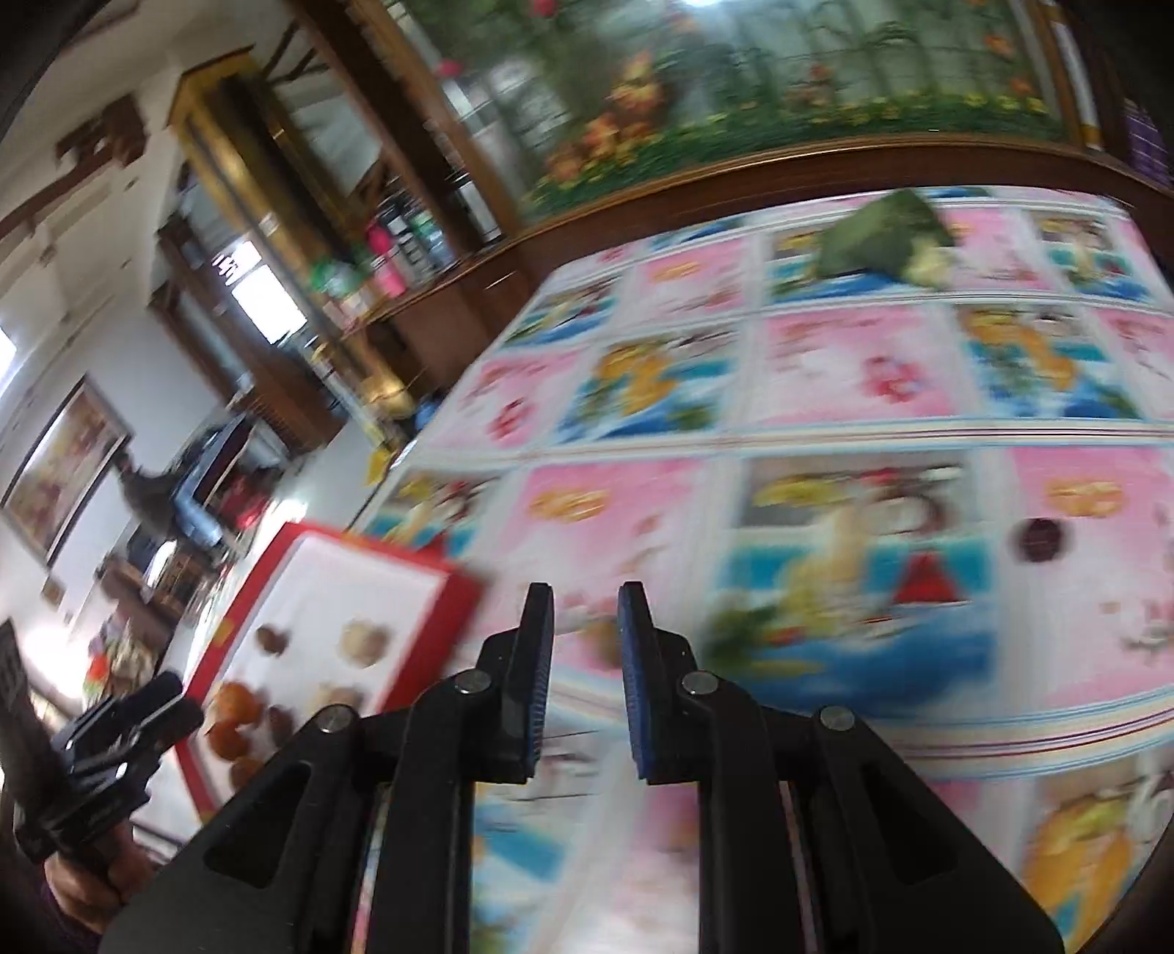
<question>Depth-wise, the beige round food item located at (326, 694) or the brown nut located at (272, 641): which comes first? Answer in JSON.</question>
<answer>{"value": "beige round food item"}</answer>
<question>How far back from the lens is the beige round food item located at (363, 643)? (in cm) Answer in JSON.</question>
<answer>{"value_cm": 23.2}</answer>
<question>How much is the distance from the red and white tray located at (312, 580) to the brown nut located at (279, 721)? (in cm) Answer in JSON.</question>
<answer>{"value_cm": 13.5}</answer>
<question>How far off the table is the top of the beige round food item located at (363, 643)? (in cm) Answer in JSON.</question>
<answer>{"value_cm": 2.6}</answer>
